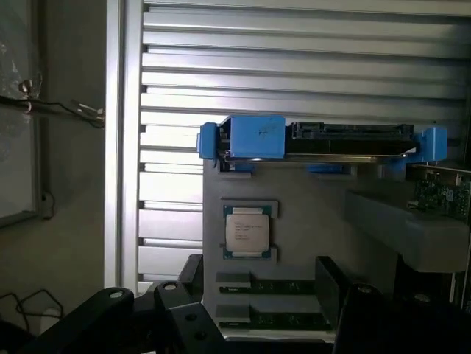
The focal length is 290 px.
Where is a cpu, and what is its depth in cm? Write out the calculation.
Position in the image: (247, 230)
Edges: (247, 207), (247, 256)
Apparent size = 256 - 207 = 49 px
Actual size ≈ 4.8 cm
Depth = focal length · actual size / apparent size = 290 · 4.8 / 49 = 28.4 cm
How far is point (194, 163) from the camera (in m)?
0.30
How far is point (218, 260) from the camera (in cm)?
29.5
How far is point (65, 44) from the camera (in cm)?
107.7
